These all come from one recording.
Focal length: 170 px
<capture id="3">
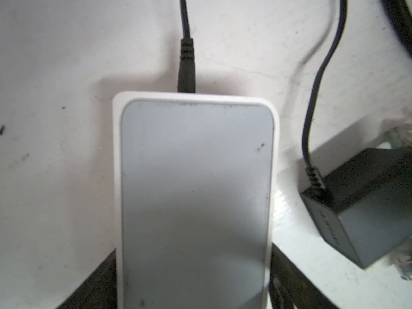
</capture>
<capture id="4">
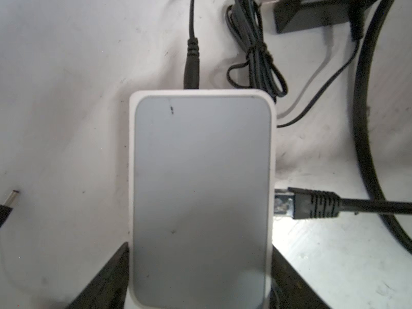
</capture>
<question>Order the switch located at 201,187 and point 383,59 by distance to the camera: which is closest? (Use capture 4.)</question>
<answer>switch located at 201,187</answer>
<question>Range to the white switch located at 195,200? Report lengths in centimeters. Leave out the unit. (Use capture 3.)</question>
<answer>7.3</answer>
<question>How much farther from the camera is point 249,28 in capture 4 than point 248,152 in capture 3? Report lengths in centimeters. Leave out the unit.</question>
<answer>2.3</answer>
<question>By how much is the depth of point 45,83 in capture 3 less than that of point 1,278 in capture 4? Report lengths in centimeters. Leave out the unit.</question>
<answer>3.1</answer>
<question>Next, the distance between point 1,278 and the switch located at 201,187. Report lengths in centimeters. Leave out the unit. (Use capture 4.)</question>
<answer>15.0</answer>
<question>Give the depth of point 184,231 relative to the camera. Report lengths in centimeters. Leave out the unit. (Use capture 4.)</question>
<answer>8.4</answer>
